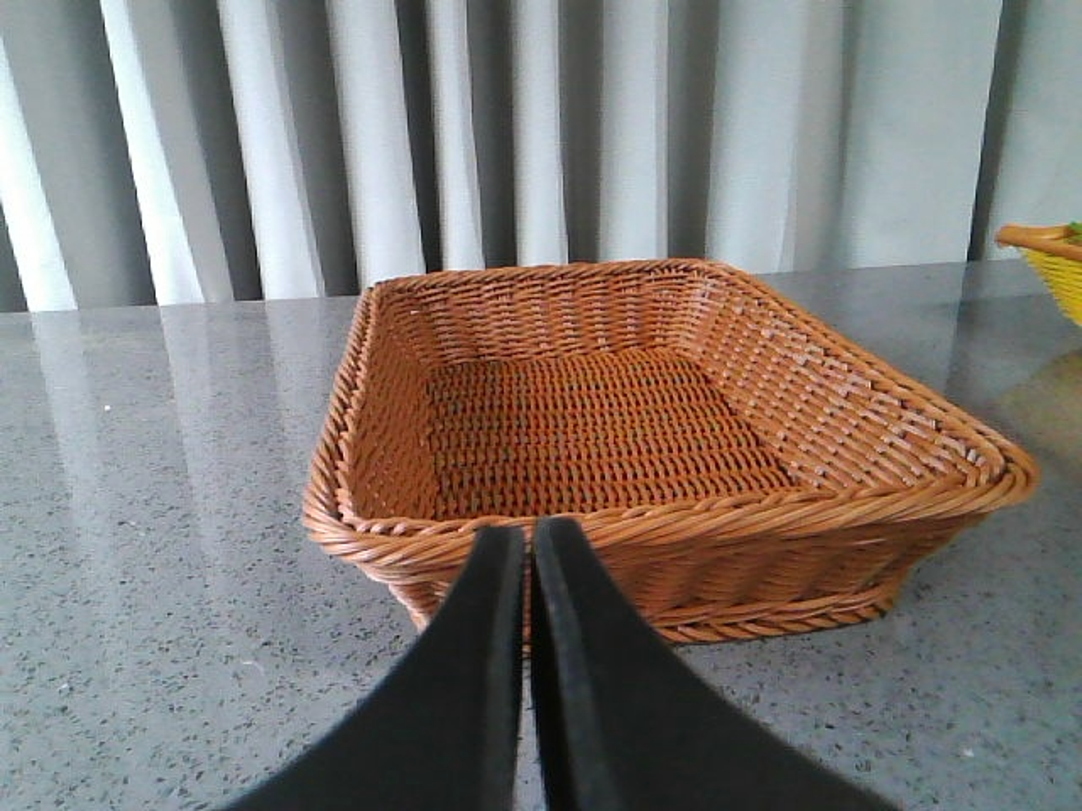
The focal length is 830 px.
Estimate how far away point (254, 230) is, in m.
0.767
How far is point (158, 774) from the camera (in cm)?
24.7
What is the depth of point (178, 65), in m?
0.684
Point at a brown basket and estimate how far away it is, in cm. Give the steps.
Pixel: (947, 458)
Endpoints: (325, 430), (1036, 470)
Apparent size = sqrt((1036 - 325)^2 + (470 - 430)^2) = 712 px
Physical size: about 24.7 cm
Depth = focal length * physical size / apparent size = 830 * 24.7 / 712 = 28.8 cm
